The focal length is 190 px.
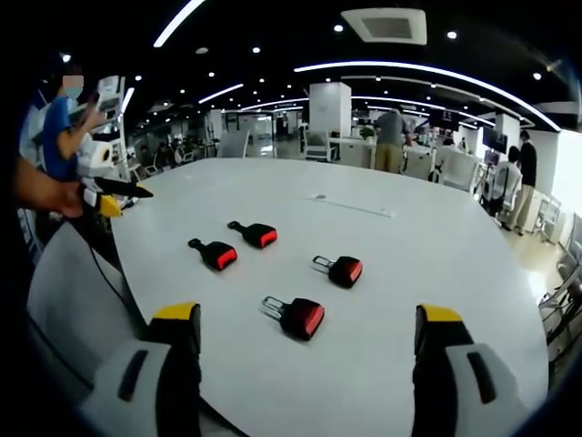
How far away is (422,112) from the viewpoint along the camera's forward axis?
14.145 ft

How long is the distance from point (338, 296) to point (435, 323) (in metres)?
0.219

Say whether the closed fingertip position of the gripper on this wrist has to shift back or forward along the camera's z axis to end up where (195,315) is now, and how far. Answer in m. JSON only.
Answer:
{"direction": "back", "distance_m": 0.036}

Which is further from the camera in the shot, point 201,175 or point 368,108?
point 368,108

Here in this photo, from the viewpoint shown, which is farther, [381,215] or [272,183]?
[272,183]

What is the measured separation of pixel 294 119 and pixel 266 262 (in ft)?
20.438

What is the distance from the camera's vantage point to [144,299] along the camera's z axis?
24.3cm

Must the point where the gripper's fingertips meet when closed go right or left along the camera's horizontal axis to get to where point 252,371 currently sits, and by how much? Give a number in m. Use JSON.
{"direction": "left", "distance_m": 0.058}

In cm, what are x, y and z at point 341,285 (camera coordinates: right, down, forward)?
(7.1, 10.3, 29.8)

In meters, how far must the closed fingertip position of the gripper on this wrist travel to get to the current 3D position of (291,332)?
0.124

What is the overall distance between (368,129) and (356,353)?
3.808 meters

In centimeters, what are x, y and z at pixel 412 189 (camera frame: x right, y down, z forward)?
(50.9, -14.6, 73.8)

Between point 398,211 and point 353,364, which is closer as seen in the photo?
point 353,364

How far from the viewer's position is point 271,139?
5.728m

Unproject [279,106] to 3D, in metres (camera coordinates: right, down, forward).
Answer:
(-0.627, -3.966, 5.654)

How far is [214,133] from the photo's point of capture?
18.016 ft

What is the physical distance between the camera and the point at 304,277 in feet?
1.046

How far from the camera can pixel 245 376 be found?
0.537 feet

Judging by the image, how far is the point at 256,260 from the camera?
359mm

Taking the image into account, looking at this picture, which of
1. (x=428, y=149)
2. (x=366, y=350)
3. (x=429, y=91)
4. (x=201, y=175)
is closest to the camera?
(x=366, y=350)

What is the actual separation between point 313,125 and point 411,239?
5464mm

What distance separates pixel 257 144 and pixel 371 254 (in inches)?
235.33

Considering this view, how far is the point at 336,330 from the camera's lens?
0.733 feet

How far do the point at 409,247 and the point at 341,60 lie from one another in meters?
4.655

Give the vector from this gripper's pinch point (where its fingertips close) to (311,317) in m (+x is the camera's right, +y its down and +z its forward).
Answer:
(0.013, 0.056, 0.093)

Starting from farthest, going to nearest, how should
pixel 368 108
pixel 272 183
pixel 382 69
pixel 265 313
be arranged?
pixel 368 108 → pixel 382 69 → pixel 272 183 → pixel 265 313

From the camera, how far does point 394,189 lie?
2.383ft
